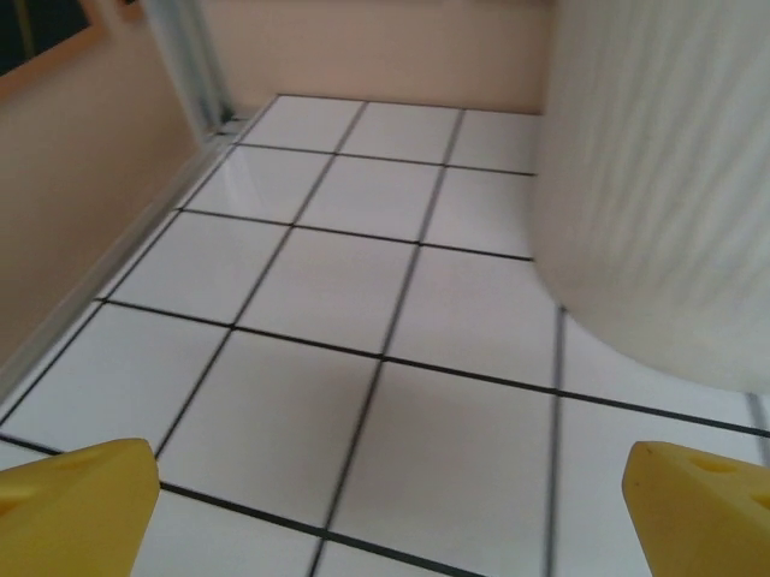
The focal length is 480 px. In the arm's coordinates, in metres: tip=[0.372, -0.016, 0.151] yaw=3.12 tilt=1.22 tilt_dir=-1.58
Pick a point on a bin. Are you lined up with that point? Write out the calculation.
Bin: at (662, 180)
Spot straight below the gripper: below the picture
Gap right in the picture ~ 0.114 m
Gap up in the picture ~ 0.129 m
Picture right, in the arm's axes = (cos(yaw), sin(yaw)) = (cos(3.12), sin(3.12)) = (-1.000, 0.022)
Picture up, in the arm's axes = (-sin(yaw), cos(yaw)) = (-0.022, -1.000)
Move = gap right * picture right + gap up * picture up = 0.114 * (-1.000, 0.022) + 0.129 * (-0.022, -1.000) = (-0.117, -0.126) m
Target = tip + move = (0.372, -0.016) + (-0.117, -0.126) = (0.255, -0.142) m
Distance to move = sqrt((-0.117)**2 + (-0.126)**2) = 0.172 m
Lined up (within 0.02 m)? 0.172 >= 0.02, so no
